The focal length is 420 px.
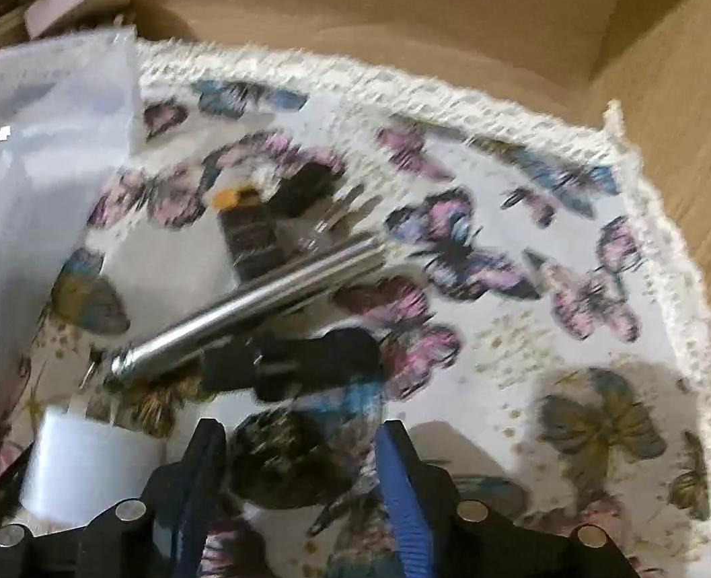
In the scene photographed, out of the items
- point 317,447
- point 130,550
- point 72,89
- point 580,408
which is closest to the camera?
point 130,550

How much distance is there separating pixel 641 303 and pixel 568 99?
22.5 cm

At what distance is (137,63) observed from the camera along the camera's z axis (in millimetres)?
177

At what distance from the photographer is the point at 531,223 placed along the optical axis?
8.85 inches

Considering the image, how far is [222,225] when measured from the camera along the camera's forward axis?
177 mm

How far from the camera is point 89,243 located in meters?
0.16

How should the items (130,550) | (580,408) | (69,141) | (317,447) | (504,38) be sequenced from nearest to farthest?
(130,550), (317,447), (580,408), (69,141), (504,38)

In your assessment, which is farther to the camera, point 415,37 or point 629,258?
point 415,37

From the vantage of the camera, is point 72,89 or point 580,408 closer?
point 580,408

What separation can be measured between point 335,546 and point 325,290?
85mm

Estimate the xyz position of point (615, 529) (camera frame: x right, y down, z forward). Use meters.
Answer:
(0.106, 0.088, 0.118)

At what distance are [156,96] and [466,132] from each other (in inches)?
8.55

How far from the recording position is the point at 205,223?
0.18 metres

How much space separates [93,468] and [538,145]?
12.56 inches

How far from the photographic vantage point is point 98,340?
0.13 metres

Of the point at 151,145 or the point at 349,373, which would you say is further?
the point at 151,145

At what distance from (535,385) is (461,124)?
0.650 ft

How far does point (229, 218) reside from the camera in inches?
6.91

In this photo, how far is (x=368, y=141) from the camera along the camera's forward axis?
0.24 m

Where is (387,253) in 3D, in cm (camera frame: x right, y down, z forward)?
(1.5, -1.6, 18.9)

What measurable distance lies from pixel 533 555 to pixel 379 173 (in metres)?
0.20

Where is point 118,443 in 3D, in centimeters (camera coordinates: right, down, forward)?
(-5.9, 3.8, 8.6)

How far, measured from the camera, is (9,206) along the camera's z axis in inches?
5.23
